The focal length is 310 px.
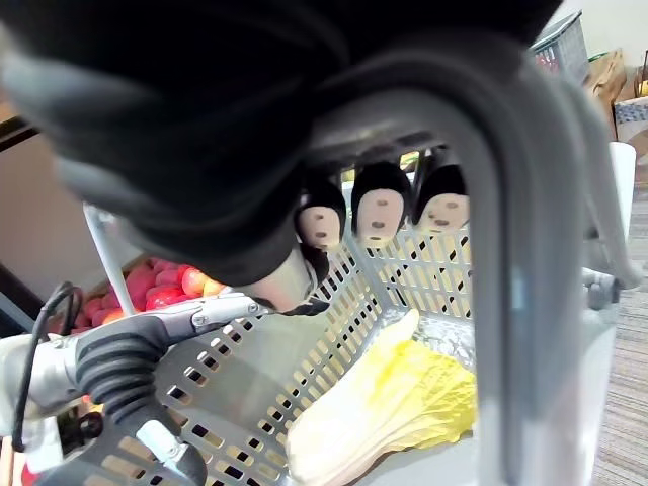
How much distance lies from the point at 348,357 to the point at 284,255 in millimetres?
347

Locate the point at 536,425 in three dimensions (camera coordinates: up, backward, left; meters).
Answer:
(-0.034, -0.061, -0.044)

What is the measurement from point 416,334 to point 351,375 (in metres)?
0.10

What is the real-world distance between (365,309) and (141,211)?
379 mm

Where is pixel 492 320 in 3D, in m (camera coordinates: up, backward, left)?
(-0.013, -0.061, -0.035)

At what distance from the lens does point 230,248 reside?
7.6 cm

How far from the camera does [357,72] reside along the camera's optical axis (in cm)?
5.5

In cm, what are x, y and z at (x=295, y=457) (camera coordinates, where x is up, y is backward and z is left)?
(-21.0, -31.7, 2.1)

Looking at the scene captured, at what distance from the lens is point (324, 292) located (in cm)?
36.0

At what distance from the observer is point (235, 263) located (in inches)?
3.19

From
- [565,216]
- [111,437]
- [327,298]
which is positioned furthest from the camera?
[327,298]

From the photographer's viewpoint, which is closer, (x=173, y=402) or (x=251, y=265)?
(x=251, y=265)

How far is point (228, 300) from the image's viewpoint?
24.8 centimetres

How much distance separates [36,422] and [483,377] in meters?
0.29

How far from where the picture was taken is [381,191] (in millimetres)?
87

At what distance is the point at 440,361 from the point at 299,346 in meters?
0.15

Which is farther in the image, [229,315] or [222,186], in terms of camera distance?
[229,315]

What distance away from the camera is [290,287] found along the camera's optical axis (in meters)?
0.10

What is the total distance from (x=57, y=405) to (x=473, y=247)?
0.28m

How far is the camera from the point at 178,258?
77mm

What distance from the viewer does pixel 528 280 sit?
0.06 m

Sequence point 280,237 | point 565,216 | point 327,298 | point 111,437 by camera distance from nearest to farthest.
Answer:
point 565,216 → point 280,237 → point 111,437 → point 327,298
